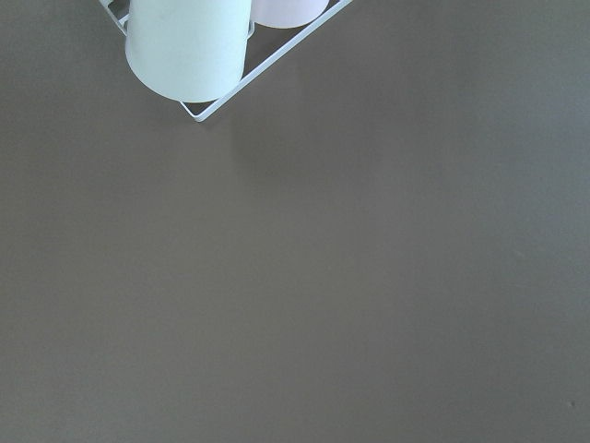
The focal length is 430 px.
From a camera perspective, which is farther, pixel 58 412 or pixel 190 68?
pixel 58 412

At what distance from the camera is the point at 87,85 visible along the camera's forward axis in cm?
36.5

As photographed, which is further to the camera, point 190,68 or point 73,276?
point 73,276

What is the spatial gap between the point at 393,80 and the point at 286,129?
102 millimetres

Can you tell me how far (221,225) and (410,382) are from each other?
209 mm

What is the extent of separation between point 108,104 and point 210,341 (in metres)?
0.22

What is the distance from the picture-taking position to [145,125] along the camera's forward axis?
1.198ft

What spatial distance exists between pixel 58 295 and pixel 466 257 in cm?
34.8

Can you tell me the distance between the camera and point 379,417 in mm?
363

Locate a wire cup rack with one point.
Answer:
(200,116)

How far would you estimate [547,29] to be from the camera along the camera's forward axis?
374 millimetres

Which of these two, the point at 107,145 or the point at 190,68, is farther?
the point at 107,145

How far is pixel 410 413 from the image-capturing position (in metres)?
0.36

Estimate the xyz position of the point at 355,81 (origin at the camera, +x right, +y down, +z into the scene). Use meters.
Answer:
(0.052, -0.123, 0.370)

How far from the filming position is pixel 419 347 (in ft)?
1.20

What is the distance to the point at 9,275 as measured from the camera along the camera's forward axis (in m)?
0.36

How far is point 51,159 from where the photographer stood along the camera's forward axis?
1.191 feet

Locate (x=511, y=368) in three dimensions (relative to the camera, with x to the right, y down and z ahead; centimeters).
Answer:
(18.5, 12.4, 36.7)
